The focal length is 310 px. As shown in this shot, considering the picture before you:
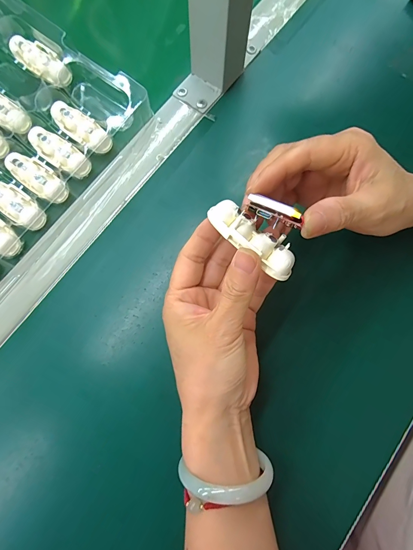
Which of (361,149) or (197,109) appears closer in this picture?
(361,149)

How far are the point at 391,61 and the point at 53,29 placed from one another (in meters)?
0.33

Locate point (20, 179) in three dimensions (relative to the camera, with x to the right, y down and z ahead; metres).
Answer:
(-0.167, -0.086, 0.279)

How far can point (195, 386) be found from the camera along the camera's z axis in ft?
0.62

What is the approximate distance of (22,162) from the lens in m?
0.28

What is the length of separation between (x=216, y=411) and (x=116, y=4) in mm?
476

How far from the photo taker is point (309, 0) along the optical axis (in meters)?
0.34

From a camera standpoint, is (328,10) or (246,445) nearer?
(246,445)

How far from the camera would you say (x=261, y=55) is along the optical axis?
12.75 inches

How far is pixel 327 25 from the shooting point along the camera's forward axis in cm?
32.8

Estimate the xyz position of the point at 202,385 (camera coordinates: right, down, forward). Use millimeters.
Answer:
(-2, 67, 189)

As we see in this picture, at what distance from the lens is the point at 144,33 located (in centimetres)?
40.0

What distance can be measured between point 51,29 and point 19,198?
0.16 metres

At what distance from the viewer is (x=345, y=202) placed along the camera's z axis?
0.594 feet

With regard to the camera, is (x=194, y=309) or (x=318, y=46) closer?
(x=194, y=309)

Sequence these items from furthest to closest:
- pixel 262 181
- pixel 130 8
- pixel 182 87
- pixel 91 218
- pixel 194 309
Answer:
1. pixel 130 8
2. pixel 182 87
3. pixel 91 218
4. pixel 194 309
5. pixel 262 181

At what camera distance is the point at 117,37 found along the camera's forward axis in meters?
0.41

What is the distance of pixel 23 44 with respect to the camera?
29.1cm

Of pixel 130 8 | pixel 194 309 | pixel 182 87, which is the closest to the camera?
pixel 194 309

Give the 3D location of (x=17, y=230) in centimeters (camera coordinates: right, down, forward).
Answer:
(-16.6, -3.9, 27.1)

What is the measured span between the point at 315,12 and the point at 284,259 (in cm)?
31.9

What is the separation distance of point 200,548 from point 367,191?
238 millimetres

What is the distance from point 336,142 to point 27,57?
0.30 metres
